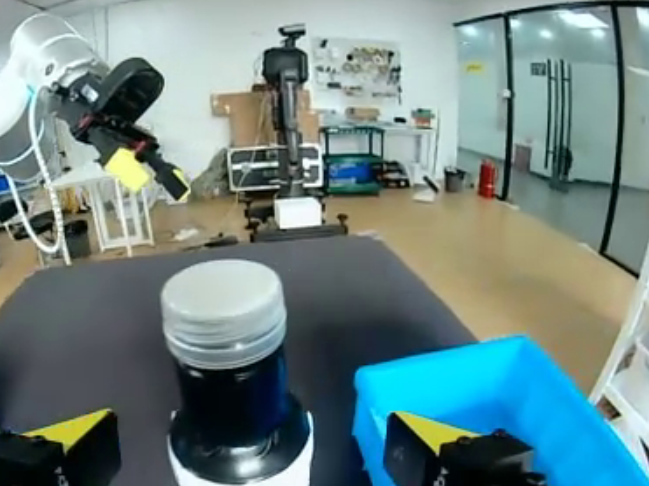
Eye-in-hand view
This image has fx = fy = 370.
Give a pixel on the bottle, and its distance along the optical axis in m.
(233,423), 0.11 m

